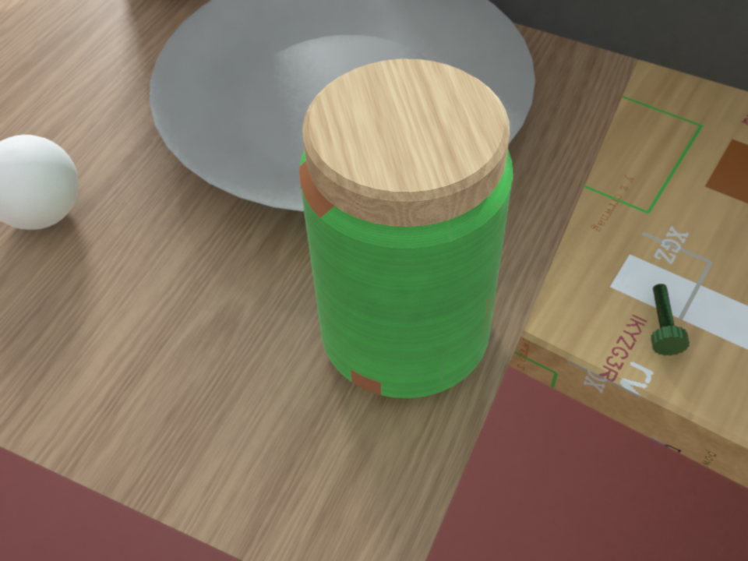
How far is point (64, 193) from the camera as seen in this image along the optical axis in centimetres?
37.8

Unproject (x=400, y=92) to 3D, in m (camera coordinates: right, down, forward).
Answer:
(0.008, -0.060, 0.272)

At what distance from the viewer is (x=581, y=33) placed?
467mm

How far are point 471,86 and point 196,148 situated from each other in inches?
6.84

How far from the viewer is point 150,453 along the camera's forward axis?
32.6 centimetres

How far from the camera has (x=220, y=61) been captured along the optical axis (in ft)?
1.485

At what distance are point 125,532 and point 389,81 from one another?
31.05 inches

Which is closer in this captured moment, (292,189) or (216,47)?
(292,189)

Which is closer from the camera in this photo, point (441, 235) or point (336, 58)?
point (441, 235)

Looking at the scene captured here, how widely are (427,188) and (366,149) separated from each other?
0.024 meters

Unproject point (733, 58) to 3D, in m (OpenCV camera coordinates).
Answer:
(0.184, -0.114, 0.434)

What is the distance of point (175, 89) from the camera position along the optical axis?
428mm

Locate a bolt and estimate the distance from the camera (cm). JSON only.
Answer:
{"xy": [667, 333], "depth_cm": 33.7}

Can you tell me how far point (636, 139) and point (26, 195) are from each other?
0.290 metres

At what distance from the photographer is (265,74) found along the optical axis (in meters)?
0.456

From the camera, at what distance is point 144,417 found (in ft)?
1.101

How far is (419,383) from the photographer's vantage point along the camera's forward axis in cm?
32.3

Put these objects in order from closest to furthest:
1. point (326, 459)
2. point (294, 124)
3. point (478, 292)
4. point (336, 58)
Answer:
point (478, 292), point (326, 459), point (294, 124), point (336, 58)
